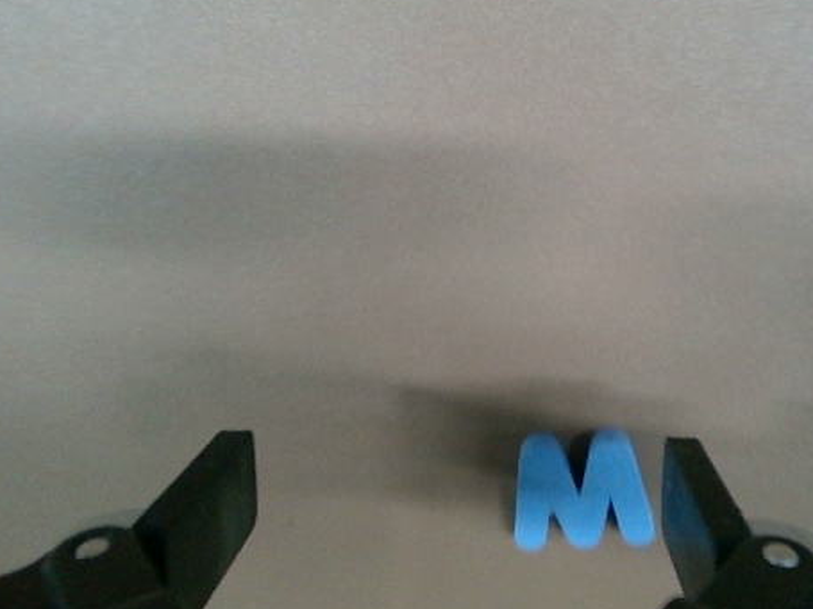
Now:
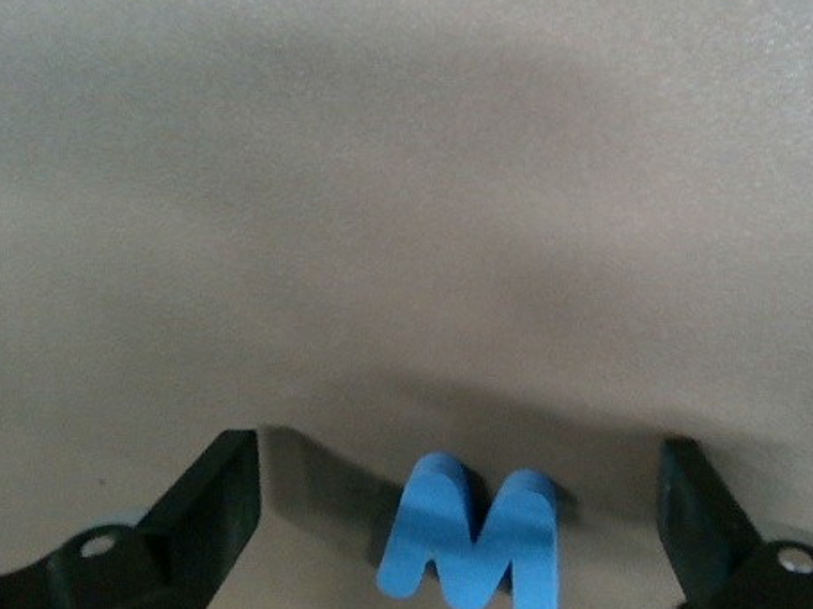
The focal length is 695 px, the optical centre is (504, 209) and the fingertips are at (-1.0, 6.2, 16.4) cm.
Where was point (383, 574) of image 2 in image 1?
[519, 533]
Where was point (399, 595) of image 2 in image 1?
[534, 548]
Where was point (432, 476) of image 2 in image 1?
[536, 450]
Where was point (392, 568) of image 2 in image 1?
[524, 527]
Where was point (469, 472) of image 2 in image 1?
[563, 440]
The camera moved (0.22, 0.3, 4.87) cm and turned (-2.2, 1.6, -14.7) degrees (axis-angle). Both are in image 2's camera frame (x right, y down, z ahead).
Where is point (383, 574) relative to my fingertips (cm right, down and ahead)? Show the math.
Match in image 1: (519, 533)
Lens distortion: small
Corrected for the turn = (519, 533) rotated by (2.2, -1.6, 14.7) degrees = (422, 493)
Disparity in y = 493 - 574 = -81 px
Pixels from centre = 493 - 209 = 284 px
Depth = (focal length * move down - pixels from centre * move ahead) / disparity = (695 * 0.3 - 284 * 4.87) / (-81) = (208.5 - 1383.08) / (-81) = -1174.58 / (-81) = 14.5 cm
Right of the camera = (x - centre x) * depth / focal length = (383 - 504) * 14.5 / 695 = -2.5 cm
Down from the camera = (y - centre y) * depth / focal length = (574 - 209) * 14.5 / 695 = 7.6 cm
Offset = (right, down, depth) - fingertips = (-2.5, 7.6, 14.5) - (-1.0, 6.2, 16.4) = (-1.5, 1.4, -1.9) cm
Would closing now pinch that exact spot? maybe
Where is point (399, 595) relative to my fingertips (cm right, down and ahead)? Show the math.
Match in image 1: (534, 548)
Lens distortion: small
Corrected for the turn = (534, 548) rotated by (2.2, -1.6, 14.7) degrees = (432, 510)
Disparity in y = 510 - 595 = -85 px
Pixels from centre = 510 - 209 = 301 px
Depth = (focal length * move down - pixels from centre * move ahead) / disparity = (695 * 0.3 - 301 * 4.87) / (-85) = (208.5 - 1465.87) / (-85) = -1257.37 / (-85) = 14.8 cm
Right of the camera = (x - centre x) * depth / focal length = (399 - 504) * 14.8 / 695 = -2.2 cm
Down from the camera = (y - centre y) * depth / focal length = (595 - 209) * 14.8 / 695 = 8.2 cm
Offset = (right, down, depth) - fingertips = (-2.2, 8.2, 14.8) - (-1.0, 6.2, 16.4) = (-1.2, 2.0, -1.6) cm
Would closing now pinch that exact spot? no
